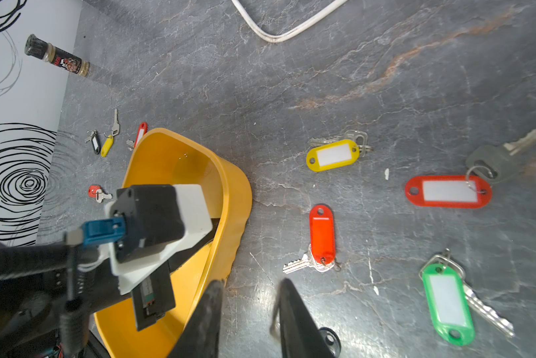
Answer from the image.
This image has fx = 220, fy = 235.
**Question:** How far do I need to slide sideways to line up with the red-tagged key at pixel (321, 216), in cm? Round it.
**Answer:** Right: 7 cm.

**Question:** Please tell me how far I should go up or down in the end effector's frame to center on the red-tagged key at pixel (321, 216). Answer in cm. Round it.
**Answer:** Down: 5 cm.

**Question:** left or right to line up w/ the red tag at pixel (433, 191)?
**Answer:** Right.

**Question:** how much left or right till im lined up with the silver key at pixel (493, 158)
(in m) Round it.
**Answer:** Right: 0.17 m.

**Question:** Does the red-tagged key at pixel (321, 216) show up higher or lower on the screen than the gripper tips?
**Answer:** Higher.

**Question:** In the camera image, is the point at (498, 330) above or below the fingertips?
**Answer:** Below.

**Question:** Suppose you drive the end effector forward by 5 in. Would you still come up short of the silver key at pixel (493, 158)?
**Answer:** No.

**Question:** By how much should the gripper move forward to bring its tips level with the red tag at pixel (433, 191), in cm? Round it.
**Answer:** Approximately 8 cm.

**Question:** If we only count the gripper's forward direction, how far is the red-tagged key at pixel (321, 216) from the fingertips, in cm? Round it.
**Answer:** Approximately 10 cm.

